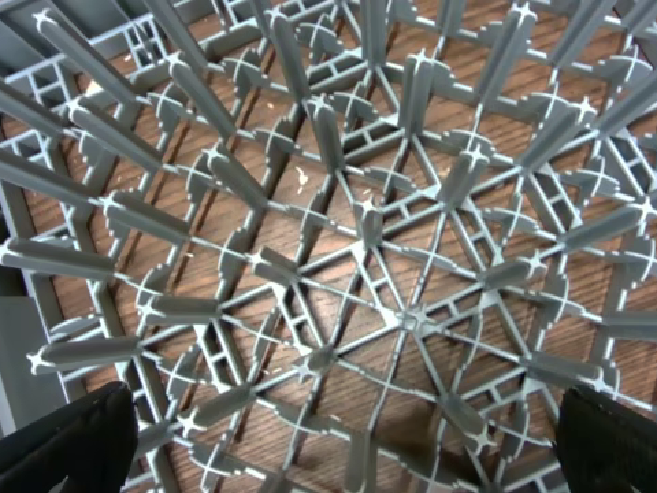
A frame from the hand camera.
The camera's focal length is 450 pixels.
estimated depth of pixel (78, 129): 29.2 cm
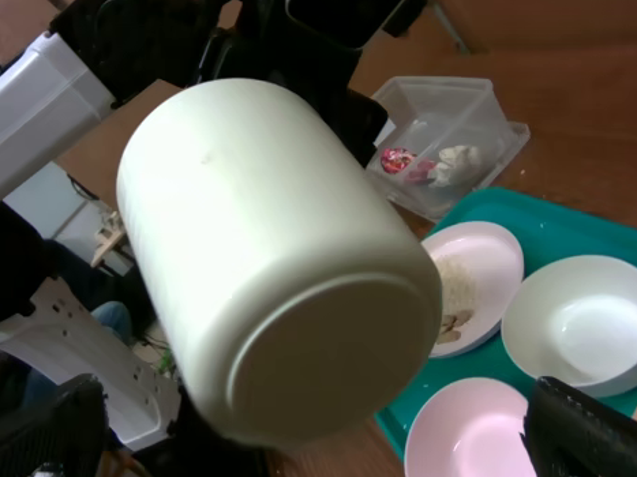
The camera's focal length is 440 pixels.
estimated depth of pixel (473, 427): 38.6 cm
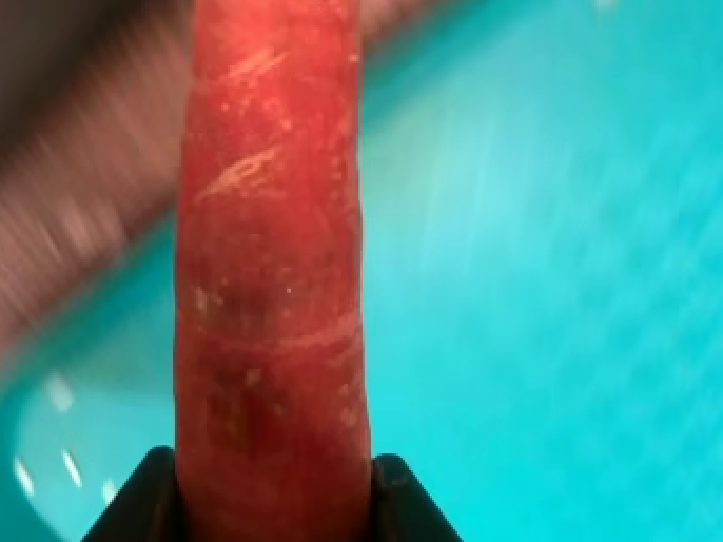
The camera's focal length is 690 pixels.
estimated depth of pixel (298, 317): 8.0 cm
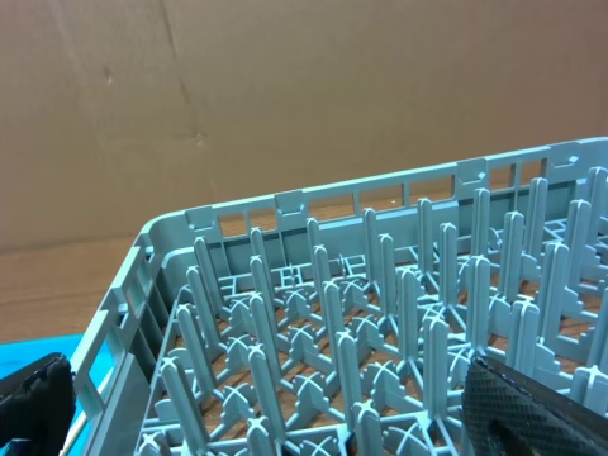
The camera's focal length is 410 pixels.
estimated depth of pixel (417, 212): 42.8 cm
